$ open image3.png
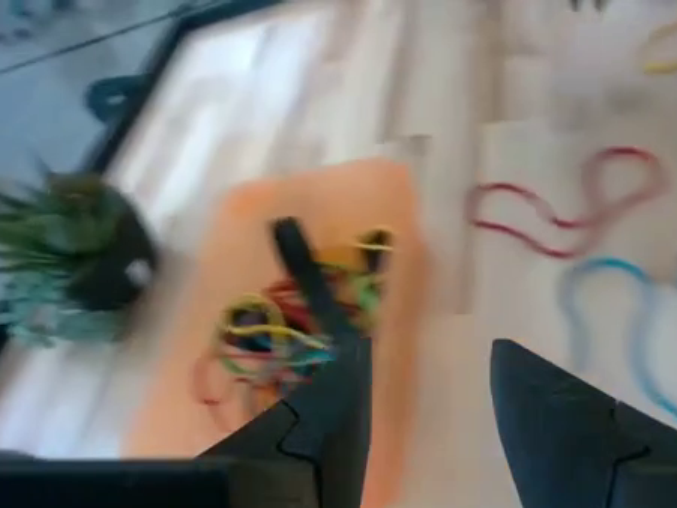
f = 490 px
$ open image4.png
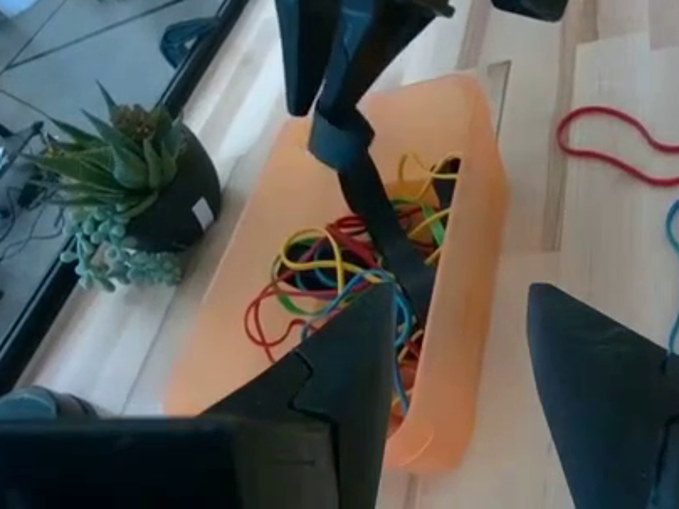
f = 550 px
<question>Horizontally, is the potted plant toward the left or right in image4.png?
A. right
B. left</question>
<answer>B</answer>
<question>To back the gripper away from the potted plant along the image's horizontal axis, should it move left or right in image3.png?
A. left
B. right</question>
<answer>B</answer>
